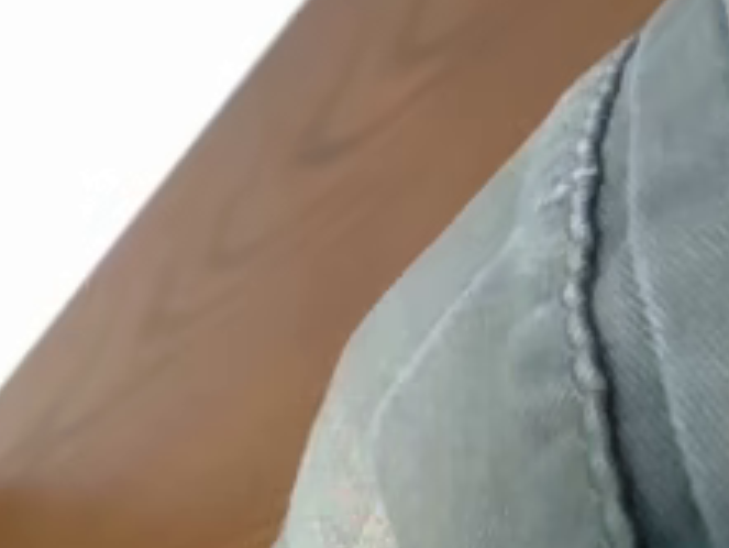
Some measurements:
Along the optical axis, what's the offset from the spot at (x=628, y=411) to the spot at (x=334, y=150)? Measure in mm. Number only. 487
What's the straight distance from the spot at (x=199, y=361) over to the spot at (x=249, y=496)? Measure in mm. Number only. 111
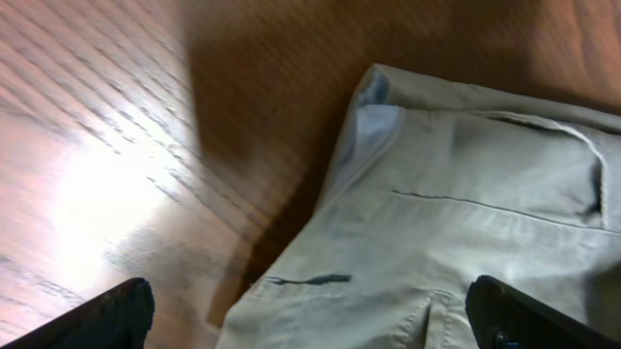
Along the optical axis, what's the offset from the spot at (x=215, y=103) to the spot at (x=470, y=228)? Measure in mm. Number only. 46
What's the straight distance from the spot at (x=133, y=88) over to the spot at (x=373, y=258)? Measure in mm. Number only. 142
